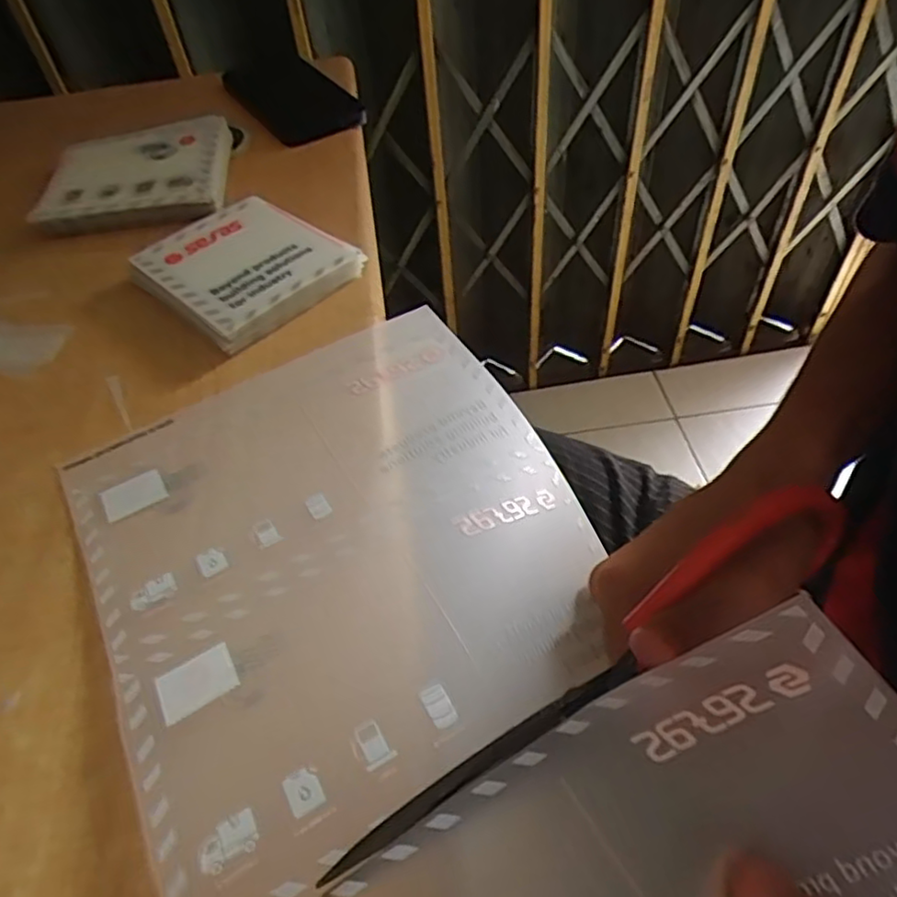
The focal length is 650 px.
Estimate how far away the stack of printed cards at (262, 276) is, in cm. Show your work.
Edges: (130, 265), (366, 257)
True size ≈ 14.5 cm
Size in pixels = √((366 - 130)² + (265 - 257)²) = 236 px
Depth = focal length · true size / size in pixels = 650 · 14.5 / 236 = 39.9 cm
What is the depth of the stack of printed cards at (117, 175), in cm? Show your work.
Edges: (29, 212), (228, 171)
True size ≈ 14.6 cm
Size in pixels = √((228 - 29)² + (212 - 171)²) = 203 px
Depth = focal length · true size / size in pixels = 650 · 14.6 / 203 = 46.7 cm
